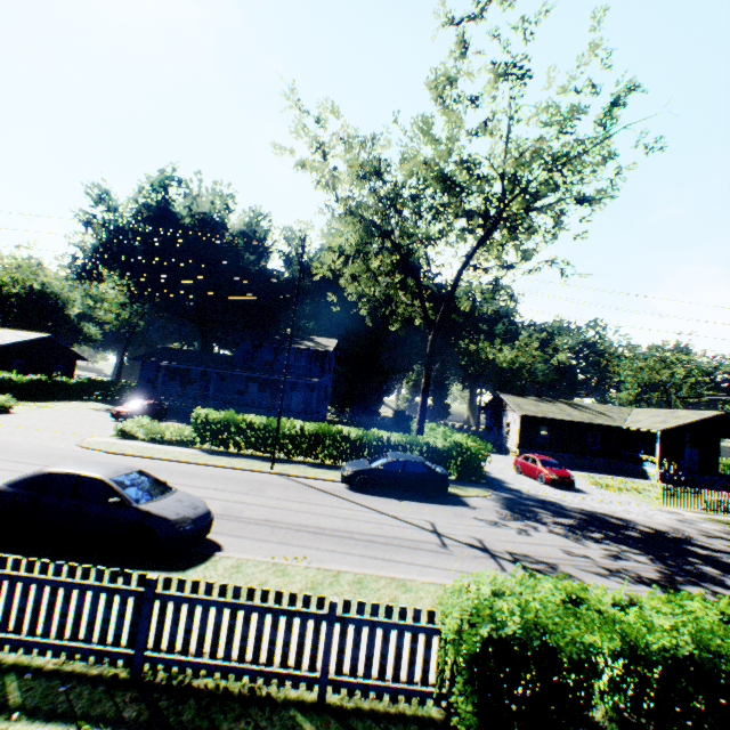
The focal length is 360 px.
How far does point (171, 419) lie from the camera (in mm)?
33500

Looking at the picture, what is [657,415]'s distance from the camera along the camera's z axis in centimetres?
3584

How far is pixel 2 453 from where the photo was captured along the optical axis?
14.9 m

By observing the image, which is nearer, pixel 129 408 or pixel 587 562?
pixel 587 562

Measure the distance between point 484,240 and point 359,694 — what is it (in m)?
21.5

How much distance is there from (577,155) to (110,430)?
30.8 m

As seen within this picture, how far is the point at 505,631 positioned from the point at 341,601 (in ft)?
12.5

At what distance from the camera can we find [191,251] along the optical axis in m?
53.9

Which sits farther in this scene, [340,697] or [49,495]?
[49,495]

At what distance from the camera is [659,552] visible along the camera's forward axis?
12.8 metres

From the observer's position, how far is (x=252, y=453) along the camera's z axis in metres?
21.4

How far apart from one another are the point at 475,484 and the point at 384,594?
46.5 feet

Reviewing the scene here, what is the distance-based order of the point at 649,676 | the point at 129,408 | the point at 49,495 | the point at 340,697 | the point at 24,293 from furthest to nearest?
the point at 24,293 > the point at 129,408 > the point at 49,495 > the point at 340,697 > the point at 649,676

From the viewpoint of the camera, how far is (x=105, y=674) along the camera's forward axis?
4871 mm

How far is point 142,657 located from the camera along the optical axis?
16.0ft

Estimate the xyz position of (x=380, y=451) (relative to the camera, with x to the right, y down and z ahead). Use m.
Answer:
(0.88, 4.92, 20.84)

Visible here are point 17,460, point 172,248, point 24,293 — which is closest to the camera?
point 17,460

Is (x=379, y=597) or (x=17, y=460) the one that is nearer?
(x=379, y=597)

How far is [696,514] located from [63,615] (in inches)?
1046

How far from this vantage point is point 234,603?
16.4ft

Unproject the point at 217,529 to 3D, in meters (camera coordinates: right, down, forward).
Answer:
(-4.07, 4.54, 10.05)

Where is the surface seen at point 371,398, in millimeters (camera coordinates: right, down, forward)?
(959, 5142, 55781)

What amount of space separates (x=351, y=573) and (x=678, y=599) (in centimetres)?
585
